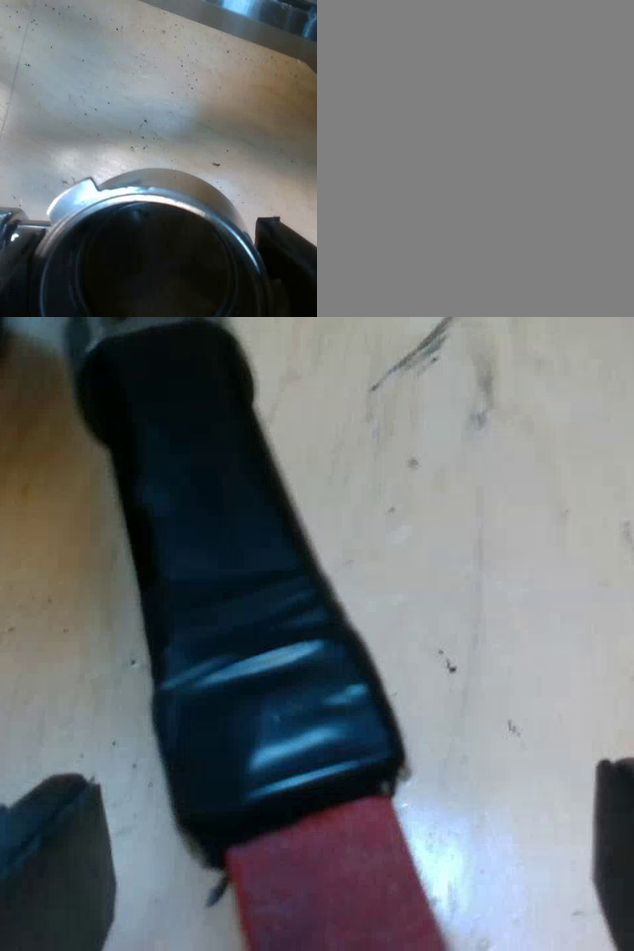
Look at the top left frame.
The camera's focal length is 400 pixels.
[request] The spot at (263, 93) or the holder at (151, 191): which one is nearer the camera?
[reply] The holder at (151, 191).
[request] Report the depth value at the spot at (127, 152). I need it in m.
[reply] 0.264 metres.
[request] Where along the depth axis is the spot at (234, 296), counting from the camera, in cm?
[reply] 12.4 centimetres.
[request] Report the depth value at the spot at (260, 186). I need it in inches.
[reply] 9.9 inches.
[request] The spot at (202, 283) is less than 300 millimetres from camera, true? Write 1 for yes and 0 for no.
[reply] 1
